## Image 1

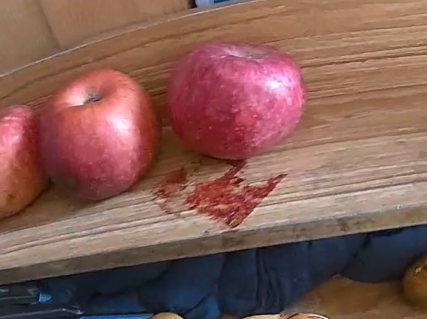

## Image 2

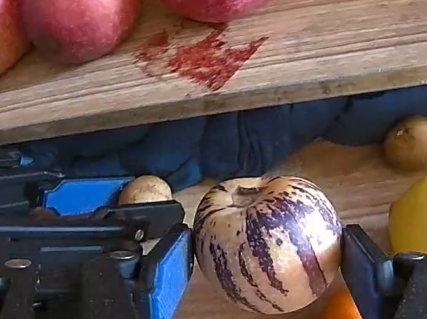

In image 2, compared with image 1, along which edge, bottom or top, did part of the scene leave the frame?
top
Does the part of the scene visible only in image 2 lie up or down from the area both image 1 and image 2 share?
down
